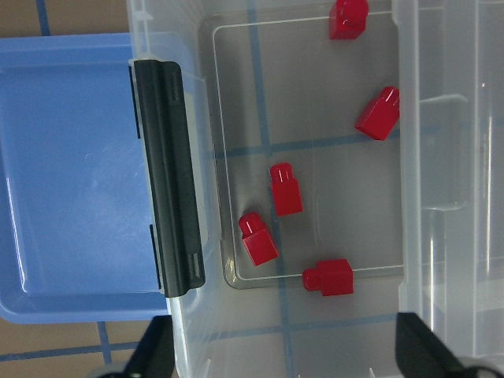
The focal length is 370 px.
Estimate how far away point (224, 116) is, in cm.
42.9
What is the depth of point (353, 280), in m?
0.431
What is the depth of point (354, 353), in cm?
47.9
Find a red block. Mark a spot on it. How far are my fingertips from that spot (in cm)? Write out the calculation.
Where the fingertips would meet: at (282, 321), depth ~ 16.0 cm
Red block: at (379, 118), depth ~ 39.6 cm
Ahead = object depth - fingertip depth = 39.6 - 16.0 = 23.6 cm
Right of the fingertips ~ 12.3 cm
Down from the fingertips ~ -13.6 cm
Total distance = sqrt(ahead**2 + right**2 + down**2) = sqrt(23.6**2 + 12.3**2 + (-13.6)**2) = 29.9 cm
